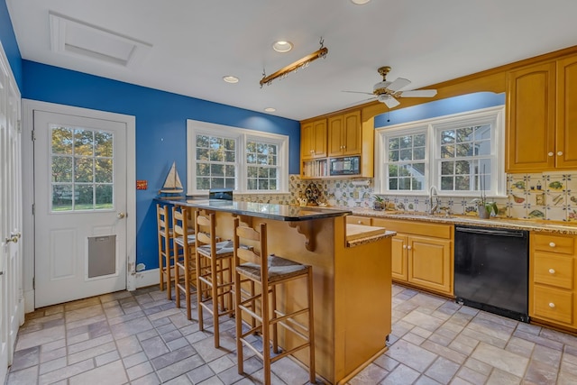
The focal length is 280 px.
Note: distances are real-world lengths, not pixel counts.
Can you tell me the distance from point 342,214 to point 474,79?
265cm

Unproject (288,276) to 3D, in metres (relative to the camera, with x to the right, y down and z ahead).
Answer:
(0.00, 0.52, 1.74)

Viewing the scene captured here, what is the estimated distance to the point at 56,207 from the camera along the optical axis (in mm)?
2994

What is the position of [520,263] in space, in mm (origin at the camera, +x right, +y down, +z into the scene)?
(2204, 676, 2645)

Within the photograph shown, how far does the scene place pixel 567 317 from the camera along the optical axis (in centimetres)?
242

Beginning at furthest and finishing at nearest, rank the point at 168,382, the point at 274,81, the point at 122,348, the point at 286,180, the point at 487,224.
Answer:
the point at 286,180
the point at 274,81
the point at 487,224
the point at 122,348
the point at 168,382

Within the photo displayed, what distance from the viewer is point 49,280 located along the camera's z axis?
9.70 ft

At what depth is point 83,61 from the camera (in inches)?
110

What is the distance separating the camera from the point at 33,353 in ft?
6.95

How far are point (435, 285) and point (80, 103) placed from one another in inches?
178

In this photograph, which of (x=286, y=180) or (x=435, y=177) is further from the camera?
(x=286, y=180)

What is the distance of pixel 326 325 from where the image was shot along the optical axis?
1812 mm

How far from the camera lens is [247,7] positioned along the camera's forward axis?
78.6 inches

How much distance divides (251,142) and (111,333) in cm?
323

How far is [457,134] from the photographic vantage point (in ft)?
12.3

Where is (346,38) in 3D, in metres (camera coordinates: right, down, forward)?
(0.50, -1.32, 2.38)

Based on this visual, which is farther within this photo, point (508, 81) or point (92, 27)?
point (508, 81)

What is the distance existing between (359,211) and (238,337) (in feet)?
9.02

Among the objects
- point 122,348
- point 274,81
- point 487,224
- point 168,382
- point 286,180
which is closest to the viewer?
point 168,382

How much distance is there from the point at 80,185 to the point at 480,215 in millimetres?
4621

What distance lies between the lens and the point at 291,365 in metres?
1.98

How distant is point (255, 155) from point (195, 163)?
113cm
